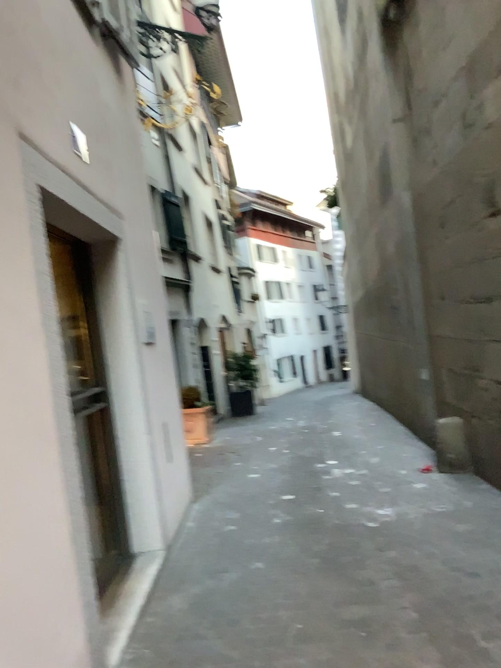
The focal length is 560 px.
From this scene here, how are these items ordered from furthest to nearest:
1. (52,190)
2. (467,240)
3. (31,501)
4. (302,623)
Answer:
(467,240) → (302,623) → (52,190) → (31,501)

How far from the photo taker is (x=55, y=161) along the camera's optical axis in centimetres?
251

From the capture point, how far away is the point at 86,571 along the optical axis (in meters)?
2.23

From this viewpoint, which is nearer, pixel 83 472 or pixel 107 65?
pixel 83 472

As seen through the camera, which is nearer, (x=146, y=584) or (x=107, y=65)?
(x=146, y=584)

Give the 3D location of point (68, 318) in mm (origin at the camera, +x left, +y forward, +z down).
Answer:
(1146, 3516, -53)

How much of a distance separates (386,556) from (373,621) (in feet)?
2.44

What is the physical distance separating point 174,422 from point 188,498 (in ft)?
2.22

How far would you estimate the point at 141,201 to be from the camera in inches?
175

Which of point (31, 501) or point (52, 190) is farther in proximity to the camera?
point (52, 190)

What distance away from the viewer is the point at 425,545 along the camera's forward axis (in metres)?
3.34

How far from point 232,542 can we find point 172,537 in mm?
454

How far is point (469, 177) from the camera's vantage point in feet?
13.7

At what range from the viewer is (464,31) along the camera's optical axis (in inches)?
158

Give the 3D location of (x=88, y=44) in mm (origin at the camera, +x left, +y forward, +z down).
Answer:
(986, 3420, -1735)

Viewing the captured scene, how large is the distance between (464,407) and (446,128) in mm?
2306

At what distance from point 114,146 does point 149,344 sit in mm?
1397

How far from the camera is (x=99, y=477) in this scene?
3.59 m

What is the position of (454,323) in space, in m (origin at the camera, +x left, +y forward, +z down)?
(-1.71, 4.65, -0.03)

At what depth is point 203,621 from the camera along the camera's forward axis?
8.94 feet

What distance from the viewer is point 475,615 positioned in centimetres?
250

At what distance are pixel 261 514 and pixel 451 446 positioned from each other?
1.81 meters

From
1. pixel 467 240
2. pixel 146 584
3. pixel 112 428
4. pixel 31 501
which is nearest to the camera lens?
pixel 31 501
